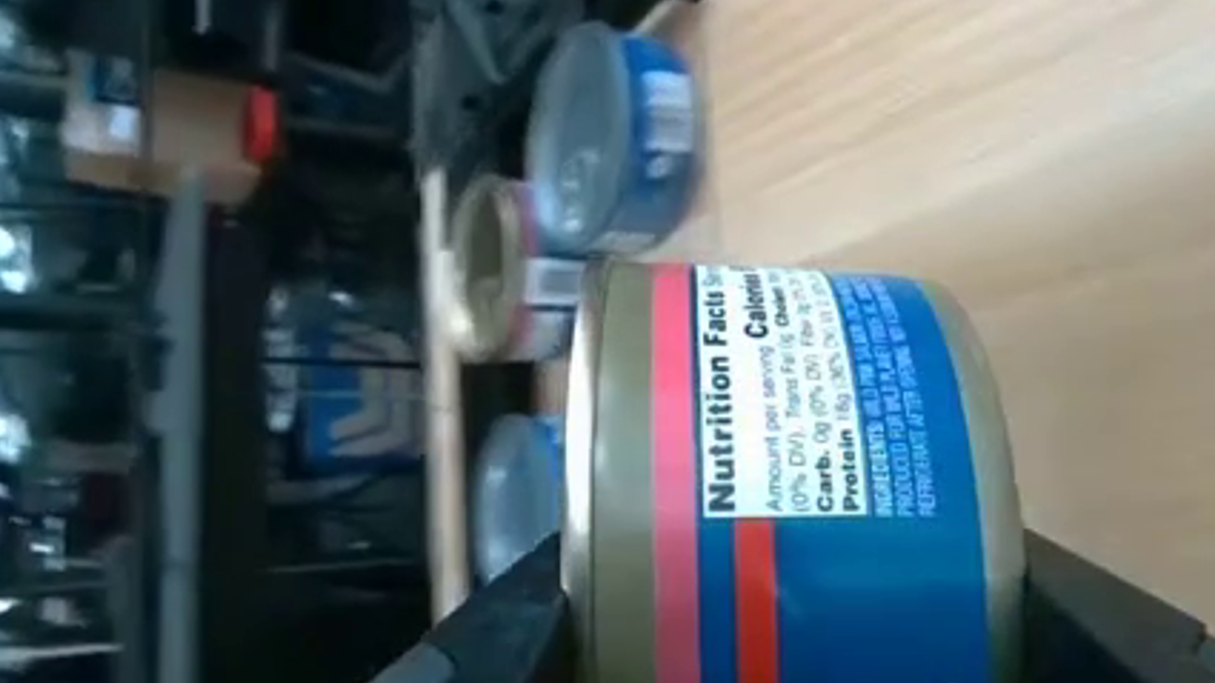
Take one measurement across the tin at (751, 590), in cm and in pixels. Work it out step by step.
Physical size ~ 4.1 cm
Edges: (573, 590), (1022, 590)
Size in pixels = 1022 - 573 = 449 px
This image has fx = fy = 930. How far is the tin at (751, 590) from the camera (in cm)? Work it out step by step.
Depth = focal length * physical size / size in pixels = 930 * 4.1 / 449 = 8.5 cm
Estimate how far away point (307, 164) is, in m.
1.948
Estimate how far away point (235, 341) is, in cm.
65.2
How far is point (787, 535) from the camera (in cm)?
8.2
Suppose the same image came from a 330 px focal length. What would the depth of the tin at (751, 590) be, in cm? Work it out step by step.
Depth = focal length * physical size / size in pixels = 330 * 4.1 / 449 = 3.0 cm
